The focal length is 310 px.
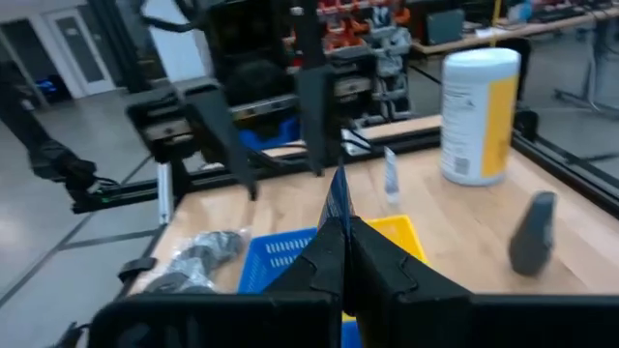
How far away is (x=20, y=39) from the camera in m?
4.503

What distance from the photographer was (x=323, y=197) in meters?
0.613

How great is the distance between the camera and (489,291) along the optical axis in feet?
1.215

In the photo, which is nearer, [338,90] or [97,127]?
[338,90]

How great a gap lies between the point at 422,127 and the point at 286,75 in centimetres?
62.6

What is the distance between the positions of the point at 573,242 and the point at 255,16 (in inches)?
18.57

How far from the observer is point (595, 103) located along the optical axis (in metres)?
2.407

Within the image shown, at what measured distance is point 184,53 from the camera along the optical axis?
492.3cm

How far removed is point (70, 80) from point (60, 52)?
1.336 ft

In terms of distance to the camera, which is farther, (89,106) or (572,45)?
(89,106)

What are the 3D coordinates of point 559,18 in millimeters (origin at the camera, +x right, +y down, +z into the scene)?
(1595, -1005, 1991)

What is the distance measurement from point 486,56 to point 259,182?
0.493 metres

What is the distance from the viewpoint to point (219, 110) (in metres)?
0.204

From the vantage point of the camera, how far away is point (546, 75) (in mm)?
3190

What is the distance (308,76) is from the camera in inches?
8.36

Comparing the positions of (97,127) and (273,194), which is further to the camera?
(97,127)

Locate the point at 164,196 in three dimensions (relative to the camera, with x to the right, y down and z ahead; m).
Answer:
(-0.307, 0.045, 0.656)
